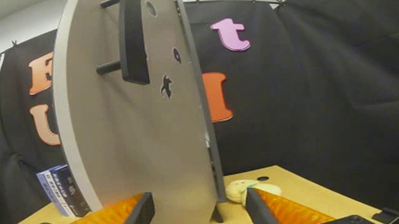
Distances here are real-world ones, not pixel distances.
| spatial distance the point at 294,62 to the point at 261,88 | 0.30 m |
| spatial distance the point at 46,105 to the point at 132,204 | 1.24 m |
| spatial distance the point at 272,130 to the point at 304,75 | 0.44 m |
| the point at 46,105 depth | 0.98 m |
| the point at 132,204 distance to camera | 0.13 m |
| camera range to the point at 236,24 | 1.10 m |
